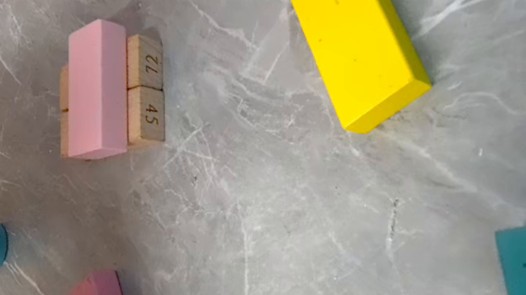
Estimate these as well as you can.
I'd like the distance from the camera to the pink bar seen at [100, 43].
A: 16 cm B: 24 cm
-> B: 24 cm
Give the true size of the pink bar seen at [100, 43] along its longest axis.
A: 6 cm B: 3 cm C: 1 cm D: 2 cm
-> A: 6 cm
